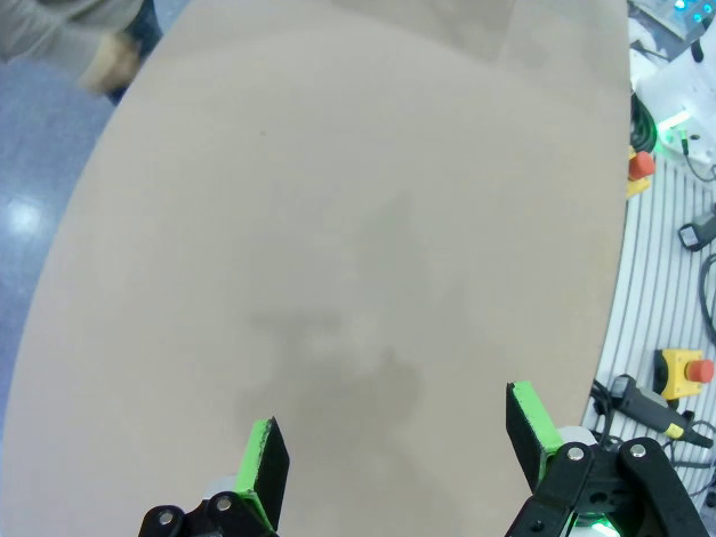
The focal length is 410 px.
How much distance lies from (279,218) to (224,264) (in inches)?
2.67

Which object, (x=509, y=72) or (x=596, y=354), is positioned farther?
(x=509, y=72)

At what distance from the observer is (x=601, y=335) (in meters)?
0.402

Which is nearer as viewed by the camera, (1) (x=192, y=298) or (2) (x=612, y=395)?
(1) (x=192, y=298)

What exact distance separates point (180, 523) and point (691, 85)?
31.81 inches

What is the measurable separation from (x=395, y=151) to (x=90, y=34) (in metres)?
0.449

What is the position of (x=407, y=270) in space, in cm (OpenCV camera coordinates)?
(4.7, 0.2, 39.3)

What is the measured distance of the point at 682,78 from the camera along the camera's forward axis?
0.492 metres

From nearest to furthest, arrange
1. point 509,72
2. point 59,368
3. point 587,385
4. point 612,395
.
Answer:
point 59,368 < point 587,385 < point 509,72 < point 612,395

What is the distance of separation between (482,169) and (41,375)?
52.1cm

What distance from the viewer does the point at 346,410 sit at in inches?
14.46

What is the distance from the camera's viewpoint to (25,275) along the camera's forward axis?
46.74 inches

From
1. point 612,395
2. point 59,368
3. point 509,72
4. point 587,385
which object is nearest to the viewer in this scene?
point 59,368

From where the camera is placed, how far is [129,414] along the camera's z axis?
34.6 centimetres

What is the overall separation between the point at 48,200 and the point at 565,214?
162.1 centimetres

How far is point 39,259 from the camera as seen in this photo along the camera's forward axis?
1.202 meters

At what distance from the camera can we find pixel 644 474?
0.068m

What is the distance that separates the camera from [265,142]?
401 mm

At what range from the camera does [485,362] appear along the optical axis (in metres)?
0.386

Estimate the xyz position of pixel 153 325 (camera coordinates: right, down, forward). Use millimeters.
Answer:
(-196, 53, 362)

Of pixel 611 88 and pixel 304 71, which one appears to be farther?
pixel 611 88

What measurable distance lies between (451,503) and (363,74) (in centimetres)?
45.9

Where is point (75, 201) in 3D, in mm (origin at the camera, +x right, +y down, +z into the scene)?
(-305, -74, 373)
